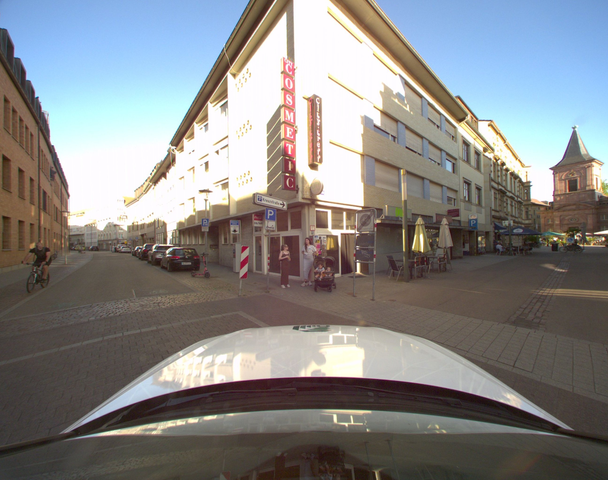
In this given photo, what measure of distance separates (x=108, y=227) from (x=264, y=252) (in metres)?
88.1

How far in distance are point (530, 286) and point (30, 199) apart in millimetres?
32080

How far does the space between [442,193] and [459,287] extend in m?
12.2

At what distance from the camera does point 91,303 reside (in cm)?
611

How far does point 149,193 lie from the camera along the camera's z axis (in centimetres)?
4162

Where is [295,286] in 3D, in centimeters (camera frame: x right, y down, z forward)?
(-49, 178, 860)

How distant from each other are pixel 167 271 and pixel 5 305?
7054 millimetres

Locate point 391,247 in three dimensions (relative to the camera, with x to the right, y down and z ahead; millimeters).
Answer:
(4637, 463, 12627)

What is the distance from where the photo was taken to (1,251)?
13.6 metres

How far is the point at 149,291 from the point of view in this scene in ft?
24.3

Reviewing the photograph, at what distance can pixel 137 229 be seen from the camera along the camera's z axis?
52.8 m

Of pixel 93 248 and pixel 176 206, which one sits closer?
pixel 176 206

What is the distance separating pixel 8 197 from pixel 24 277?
5934mm

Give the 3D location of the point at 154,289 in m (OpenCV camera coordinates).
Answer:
(-5.33, 1.74, 7.91)

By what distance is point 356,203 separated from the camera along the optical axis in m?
10.5

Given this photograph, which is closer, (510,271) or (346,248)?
(346,248)

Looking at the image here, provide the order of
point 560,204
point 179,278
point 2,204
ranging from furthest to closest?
point 560,204
point 2,204
point 179,278

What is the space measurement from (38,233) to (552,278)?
36.3 metres

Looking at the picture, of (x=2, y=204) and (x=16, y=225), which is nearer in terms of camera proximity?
(x=2, y=204)

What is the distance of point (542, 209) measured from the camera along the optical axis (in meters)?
67.3

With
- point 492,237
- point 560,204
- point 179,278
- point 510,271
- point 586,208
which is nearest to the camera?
point 179,278

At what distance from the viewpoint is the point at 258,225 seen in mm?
11362

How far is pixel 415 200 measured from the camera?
14.4 metres
